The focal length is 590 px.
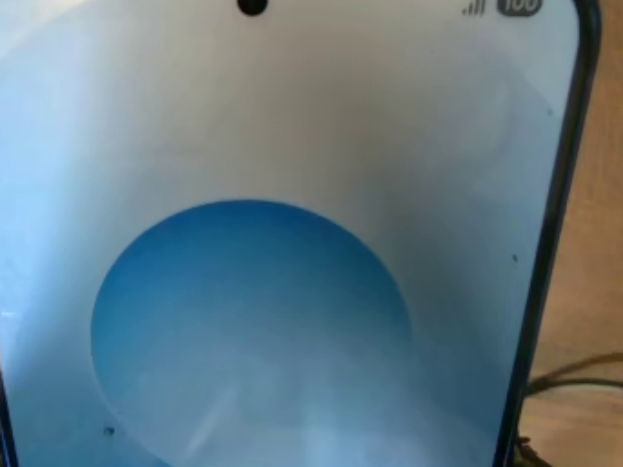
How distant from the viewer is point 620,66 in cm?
19.3

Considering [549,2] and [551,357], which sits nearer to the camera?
[549,2]

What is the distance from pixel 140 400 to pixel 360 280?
0.036 metres

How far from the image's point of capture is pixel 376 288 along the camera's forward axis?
80mm

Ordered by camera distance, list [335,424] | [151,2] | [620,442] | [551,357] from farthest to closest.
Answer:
[620,442] → [551,357] → [335,424] → [151,2]

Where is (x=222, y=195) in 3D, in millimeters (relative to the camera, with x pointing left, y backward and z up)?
(11, -74, 5)

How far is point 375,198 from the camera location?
75mm

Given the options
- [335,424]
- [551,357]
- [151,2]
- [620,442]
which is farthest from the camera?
[620,442]

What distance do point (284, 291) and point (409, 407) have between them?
2.6 centimetres

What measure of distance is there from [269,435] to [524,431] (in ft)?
0.809

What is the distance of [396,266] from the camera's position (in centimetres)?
7.9

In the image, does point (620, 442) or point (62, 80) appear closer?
point (62, 80)

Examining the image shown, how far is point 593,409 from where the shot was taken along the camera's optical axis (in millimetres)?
304

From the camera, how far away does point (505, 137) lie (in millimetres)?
72

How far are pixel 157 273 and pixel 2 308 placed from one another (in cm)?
2.2

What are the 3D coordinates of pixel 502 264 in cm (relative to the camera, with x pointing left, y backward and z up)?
(-2.5, -7.9, -0.4)

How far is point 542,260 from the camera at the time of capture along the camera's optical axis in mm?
79

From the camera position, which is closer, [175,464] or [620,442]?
[175,464]

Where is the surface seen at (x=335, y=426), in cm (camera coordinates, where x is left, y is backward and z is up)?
(-0.3, -8.6, -2.8)

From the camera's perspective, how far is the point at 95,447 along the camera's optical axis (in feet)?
0.276

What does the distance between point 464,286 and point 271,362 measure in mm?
28

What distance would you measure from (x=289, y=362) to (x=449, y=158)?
0.114 ft

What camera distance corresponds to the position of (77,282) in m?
0.076
